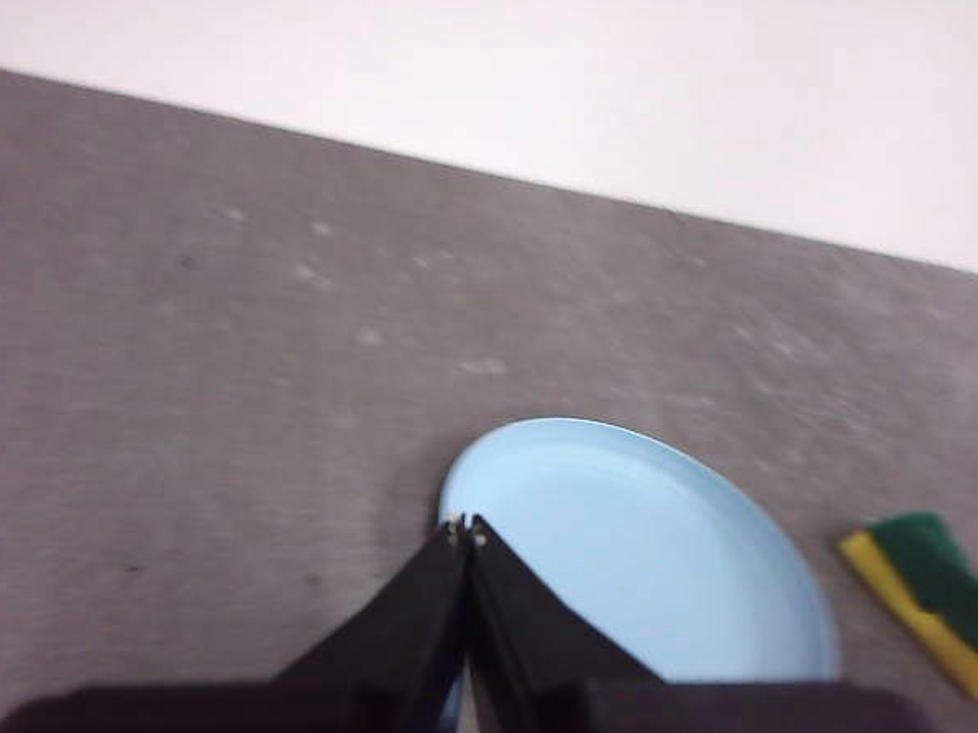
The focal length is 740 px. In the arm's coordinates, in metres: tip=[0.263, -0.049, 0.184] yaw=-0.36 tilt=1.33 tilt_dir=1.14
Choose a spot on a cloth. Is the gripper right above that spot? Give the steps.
Cloth: pixel (923, 586)
Where the gripper would land: below the image
Error right in the image ≈ 0.316 m
Error up in the image ≈ 0.191 m
Image right, in the arm's axes = (cos(yaw), sin(yaw)) = (cos(-0.36), sin(-0.36)) = (0.936, -0.352)
Image up, in the arm's axes = (-sin(yaw), cos(yaw)) = (0.352, 0.936)
Move = error right · image right + error up · image up = 0.316 · (0.936, -0.352) + 0.191 · (0.352, 0.936) = (0.363, 0.068) m
Target = tip + move = (0.263, -0.049) + (0.363, 0.068) = (0.626, 0.019) m
Distance to move = √(0.363² + 0.068²) = 0.369 m
Lined up (within 0.02 m)? 0.369 ≥ 0.02, so no
